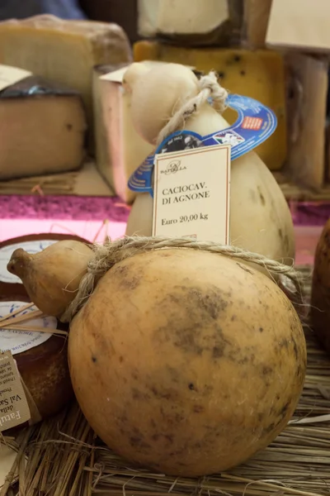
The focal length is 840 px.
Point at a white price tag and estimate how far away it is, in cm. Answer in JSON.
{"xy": [193, 194], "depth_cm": 66.3}
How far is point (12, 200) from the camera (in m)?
0.98
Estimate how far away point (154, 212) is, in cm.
66.9
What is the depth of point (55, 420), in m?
0.65
